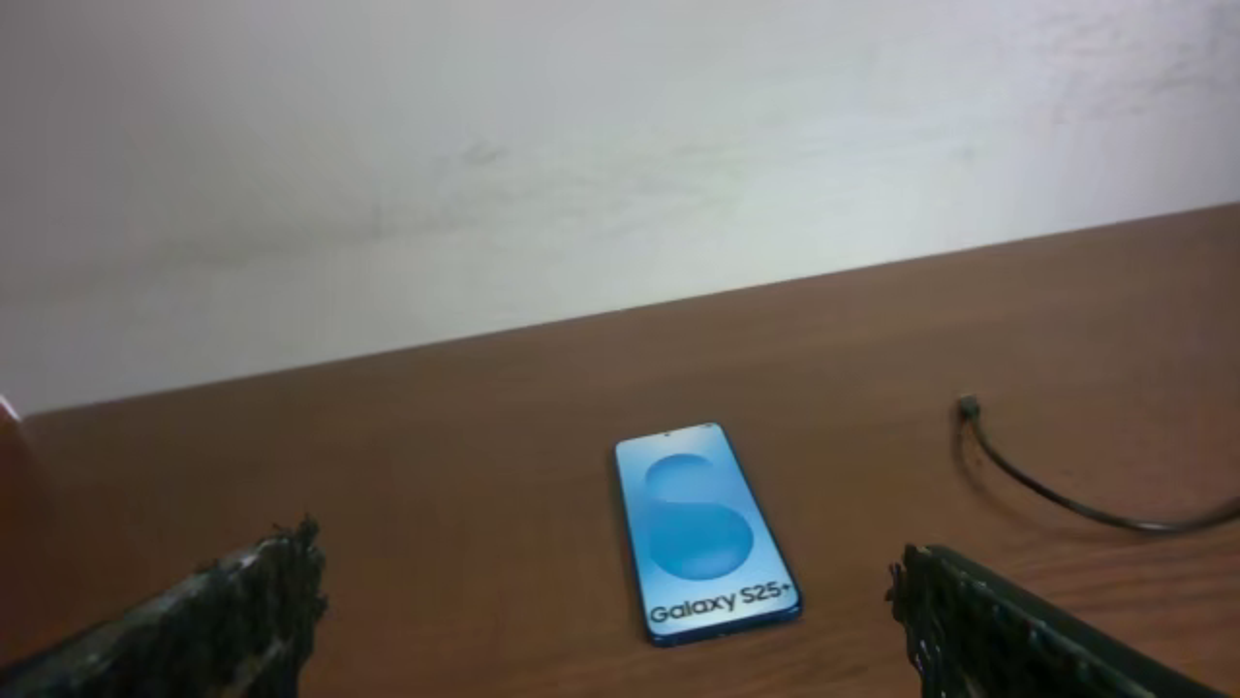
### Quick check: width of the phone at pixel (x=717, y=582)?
0.074 meters.

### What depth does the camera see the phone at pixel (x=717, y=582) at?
0.316 meters.

